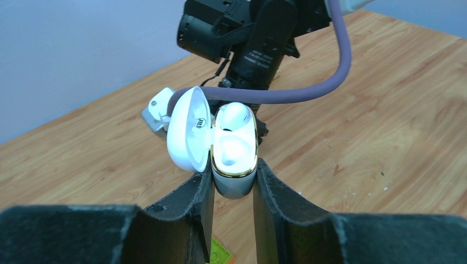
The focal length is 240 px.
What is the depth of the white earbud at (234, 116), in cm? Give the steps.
Real size ≈ 1.4 cm
Edge pixels: (223, 114), (249, 120)
Size in the image = √((249 - 223)² + (120 - 114)²) = 27 px
Depth = focal length × real size / size in the image = 240 × 1.4 / 27 = 12.4 cm
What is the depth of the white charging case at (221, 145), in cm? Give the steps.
Real size ≈ 4.3 cm
Edge pixels: (169, 125), (257, 159)
Size in the image = √((257 - 169)² + (159 - 125)²) = 94 px
Depth = focal length × real size / size in the image = 240 × 4.3 / 94 = 11.0 cm
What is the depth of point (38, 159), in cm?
47.9
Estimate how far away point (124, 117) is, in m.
0.53
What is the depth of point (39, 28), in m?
0.45
